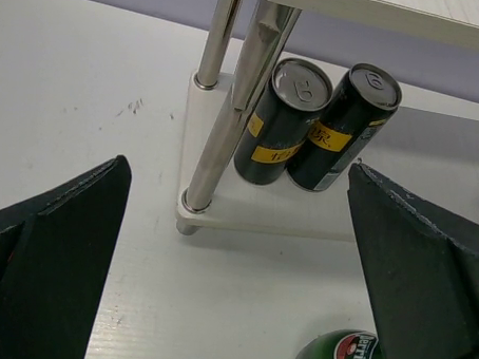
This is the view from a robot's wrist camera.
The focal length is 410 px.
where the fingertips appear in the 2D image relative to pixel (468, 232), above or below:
Above.
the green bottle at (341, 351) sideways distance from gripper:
7.9 cm right.
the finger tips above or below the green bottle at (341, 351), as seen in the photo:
Above.
